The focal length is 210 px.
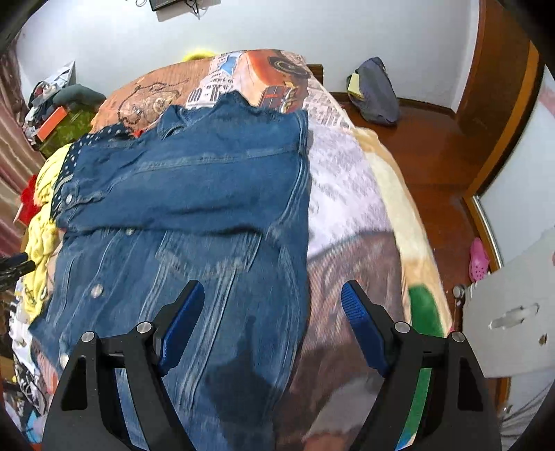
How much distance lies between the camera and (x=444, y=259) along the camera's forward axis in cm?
71.0

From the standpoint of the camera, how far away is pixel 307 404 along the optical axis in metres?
0.13

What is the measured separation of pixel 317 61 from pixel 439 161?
1.03m

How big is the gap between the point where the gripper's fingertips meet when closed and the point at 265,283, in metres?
0.06

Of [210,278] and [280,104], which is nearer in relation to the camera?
[210,278]

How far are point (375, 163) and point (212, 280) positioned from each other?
28.3cm

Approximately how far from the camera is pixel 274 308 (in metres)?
0.17

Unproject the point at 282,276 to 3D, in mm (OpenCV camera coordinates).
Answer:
(10, 42, 186)

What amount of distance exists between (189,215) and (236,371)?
0.17 m

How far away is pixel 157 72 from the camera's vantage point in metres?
0.55

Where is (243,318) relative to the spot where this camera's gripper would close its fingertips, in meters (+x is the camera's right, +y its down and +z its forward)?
(-0.024, 0.037, 0.035)

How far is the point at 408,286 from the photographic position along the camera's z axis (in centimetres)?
18.4

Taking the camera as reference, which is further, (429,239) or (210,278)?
(429,239)

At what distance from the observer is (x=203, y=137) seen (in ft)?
0.96

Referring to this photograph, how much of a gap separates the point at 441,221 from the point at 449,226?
53 mm

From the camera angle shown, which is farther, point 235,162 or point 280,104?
point 280,104

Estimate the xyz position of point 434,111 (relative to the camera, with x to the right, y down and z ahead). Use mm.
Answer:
(1473, -1064, 1281)

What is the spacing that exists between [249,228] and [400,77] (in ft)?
5.80

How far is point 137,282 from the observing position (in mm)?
186

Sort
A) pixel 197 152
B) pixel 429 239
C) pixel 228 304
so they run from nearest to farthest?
1. pixel 228 304
2. pixel 197 152
3. pixel 429 239

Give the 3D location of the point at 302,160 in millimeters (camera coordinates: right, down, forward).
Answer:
(40, -88, 259)

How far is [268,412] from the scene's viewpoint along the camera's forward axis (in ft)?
0.40

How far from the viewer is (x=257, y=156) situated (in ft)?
0.86

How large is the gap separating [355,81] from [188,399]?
1.59m

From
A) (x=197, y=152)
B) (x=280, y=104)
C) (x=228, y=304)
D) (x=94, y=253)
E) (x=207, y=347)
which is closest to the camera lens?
(x=207, y=347)

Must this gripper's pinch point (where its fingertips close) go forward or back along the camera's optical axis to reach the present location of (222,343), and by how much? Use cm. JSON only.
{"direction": "forward", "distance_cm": 2.2}

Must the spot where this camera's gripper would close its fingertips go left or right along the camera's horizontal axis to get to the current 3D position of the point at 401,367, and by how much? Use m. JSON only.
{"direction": "right", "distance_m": 0.041}
